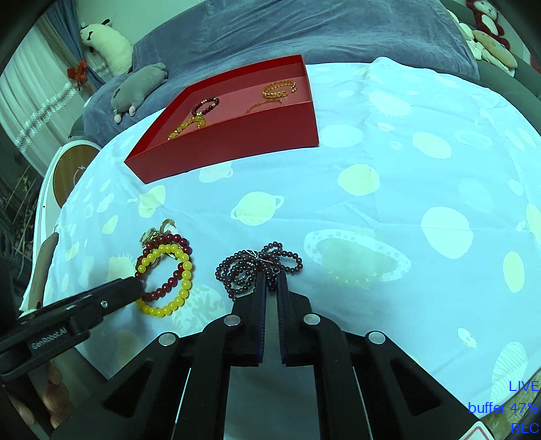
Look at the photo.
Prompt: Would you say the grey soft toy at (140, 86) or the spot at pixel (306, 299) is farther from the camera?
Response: The grey soft toy at (140, 86).

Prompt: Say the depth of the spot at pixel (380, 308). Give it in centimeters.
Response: Around 10.7cm.

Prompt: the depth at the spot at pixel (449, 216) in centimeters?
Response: Around 11.9cm.

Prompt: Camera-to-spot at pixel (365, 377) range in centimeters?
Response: Around 5.5cm.

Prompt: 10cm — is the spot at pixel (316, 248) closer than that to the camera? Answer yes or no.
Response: No.

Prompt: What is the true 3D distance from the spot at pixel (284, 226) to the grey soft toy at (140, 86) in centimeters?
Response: Around 131.3cm.

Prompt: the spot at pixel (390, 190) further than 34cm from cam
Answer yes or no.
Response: No.

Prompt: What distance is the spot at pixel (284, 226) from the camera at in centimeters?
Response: Around 15.6cm.

